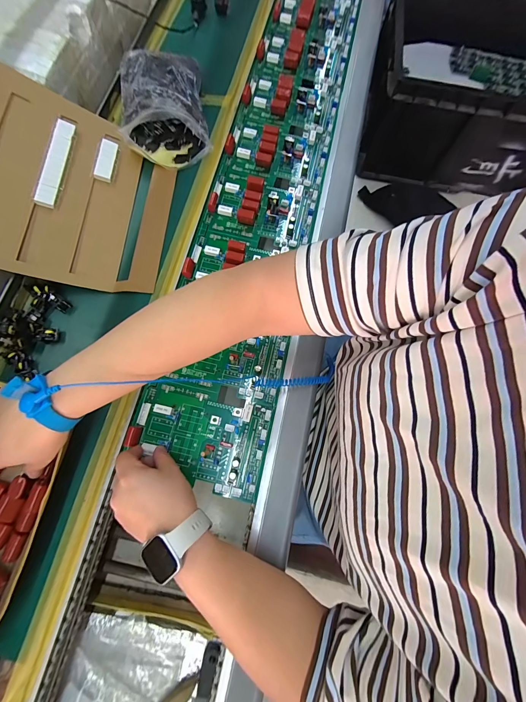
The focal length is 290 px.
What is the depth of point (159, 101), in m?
0.434
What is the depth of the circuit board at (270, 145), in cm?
49.9
